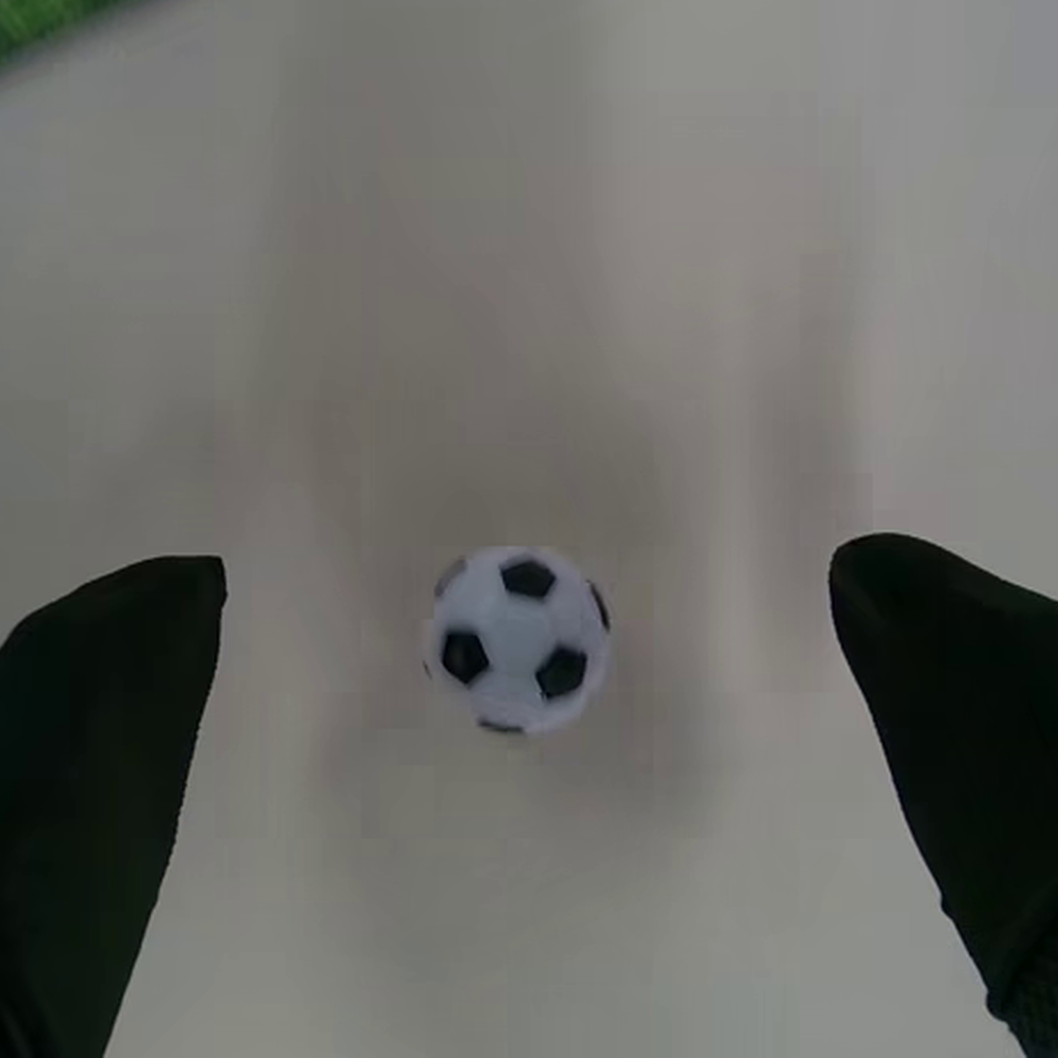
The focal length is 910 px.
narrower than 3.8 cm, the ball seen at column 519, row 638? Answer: Yes.
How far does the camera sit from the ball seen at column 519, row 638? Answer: Approx. 9.9 cm.
